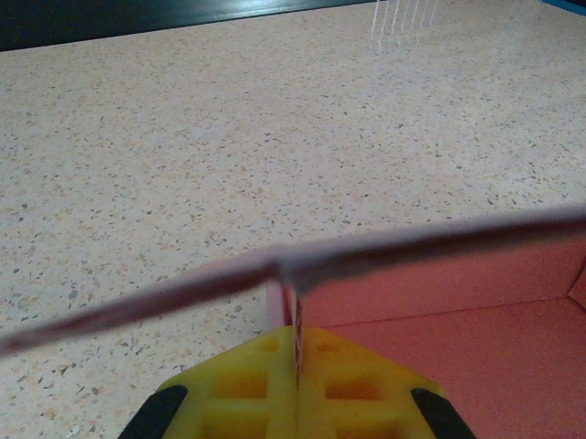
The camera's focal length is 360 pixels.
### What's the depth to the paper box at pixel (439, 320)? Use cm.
17.1 centimeters

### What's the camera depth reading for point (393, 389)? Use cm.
6.3 centimeters

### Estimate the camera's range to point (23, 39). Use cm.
38.6 centimeters

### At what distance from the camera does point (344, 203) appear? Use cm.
22.9 centimeters

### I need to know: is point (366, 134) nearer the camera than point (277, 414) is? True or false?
false

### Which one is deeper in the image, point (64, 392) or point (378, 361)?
point (64, 392)

